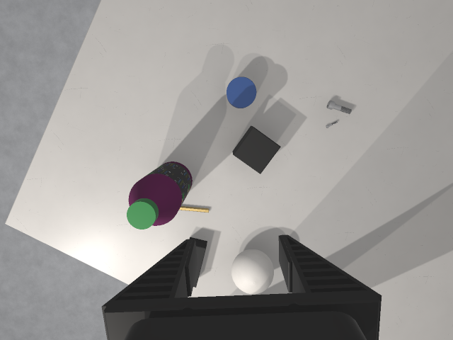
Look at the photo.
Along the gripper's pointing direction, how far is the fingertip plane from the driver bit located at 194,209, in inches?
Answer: I'd say 12 inches.
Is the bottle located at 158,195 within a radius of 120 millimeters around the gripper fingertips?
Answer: Nope.
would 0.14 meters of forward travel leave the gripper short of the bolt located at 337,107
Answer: Yep.
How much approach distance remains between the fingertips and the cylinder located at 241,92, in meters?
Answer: Estimated 0.28 meters.
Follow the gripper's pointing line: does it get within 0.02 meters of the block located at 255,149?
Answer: Nope.
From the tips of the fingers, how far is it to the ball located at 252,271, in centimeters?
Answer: 30 centimeters.
